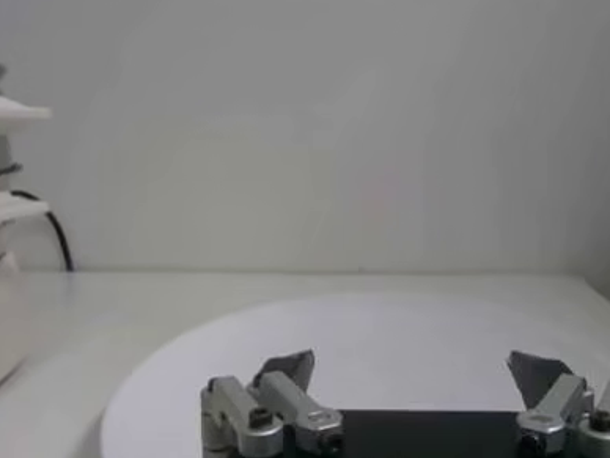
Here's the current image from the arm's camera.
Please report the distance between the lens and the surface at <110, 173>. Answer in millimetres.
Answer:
663 mm
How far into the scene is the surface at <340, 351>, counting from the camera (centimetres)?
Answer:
41.4 cm
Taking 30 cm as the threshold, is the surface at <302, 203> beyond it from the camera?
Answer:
yes
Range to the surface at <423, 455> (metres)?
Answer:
0.137 m
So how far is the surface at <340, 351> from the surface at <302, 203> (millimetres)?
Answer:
259 mm
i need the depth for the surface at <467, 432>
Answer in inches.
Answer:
5.8 in
